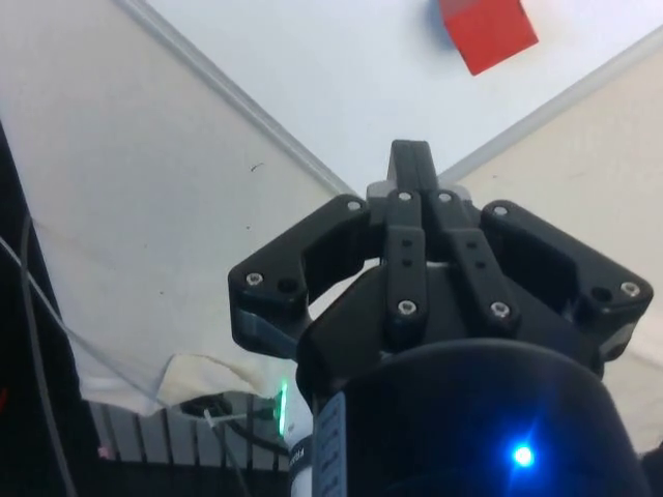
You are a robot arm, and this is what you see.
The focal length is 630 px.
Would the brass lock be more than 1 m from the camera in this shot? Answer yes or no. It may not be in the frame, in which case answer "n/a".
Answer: n/a
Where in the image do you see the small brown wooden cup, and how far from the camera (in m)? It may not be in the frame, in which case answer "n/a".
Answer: n/a
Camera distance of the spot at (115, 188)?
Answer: 0.614 m.
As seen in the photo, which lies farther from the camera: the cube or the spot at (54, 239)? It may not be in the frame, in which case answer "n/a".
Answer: The spot at (54, 239).
